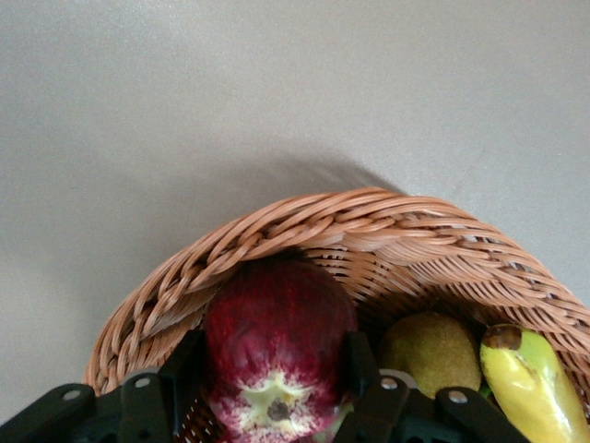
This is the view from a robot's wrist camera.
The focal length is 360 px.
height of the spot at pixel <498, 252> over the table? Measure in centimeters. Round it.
Approximately 6 centimeters.

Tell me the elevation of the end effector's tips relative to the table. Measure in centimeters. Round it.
Approximately 6 centimeters.

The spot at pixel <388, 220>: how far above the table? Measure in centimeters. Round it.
Approximately 7 centimeters.

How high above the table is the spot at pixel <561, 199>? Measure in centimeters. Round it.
Approximately 0 centimeters.

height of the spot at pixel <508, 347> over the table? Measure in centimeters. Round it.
Approximately 6 centimeters.

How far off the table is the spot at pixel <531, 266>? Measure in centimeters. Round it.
Approximately 6 centimeters.

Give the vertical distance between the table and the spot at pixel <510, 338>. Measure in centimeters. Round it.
Approximately 6 centimeters.

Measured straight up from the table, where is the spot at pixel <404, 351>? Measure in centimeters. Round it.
Approximately 5 centimeters.

